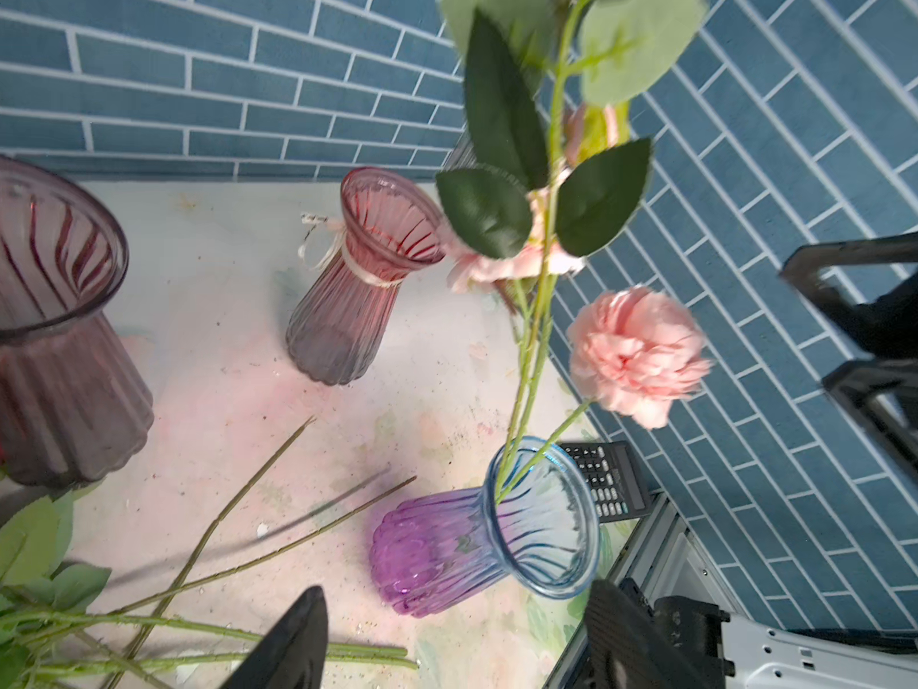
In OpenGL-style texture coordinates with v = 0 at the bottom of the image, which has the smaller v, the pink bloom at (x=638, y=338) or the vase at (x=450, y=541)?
The vase
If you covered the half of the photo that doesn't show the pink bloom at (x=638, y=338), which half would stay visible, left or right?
Right
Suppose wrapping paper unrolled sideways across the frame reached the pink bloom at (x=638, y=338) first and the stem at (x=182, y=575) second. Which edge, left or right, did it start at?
Right
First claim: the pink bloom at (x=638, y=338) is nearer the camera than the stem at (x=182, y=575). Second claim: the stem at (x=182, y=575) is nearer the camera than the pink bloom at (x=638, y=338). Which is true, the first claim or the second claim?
The first claim
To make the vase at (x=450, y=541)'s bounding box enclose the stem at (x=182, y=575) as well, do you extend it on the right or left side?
Left
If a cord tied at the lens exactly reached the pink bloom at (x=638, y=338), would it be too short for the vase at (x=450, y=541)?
Yes
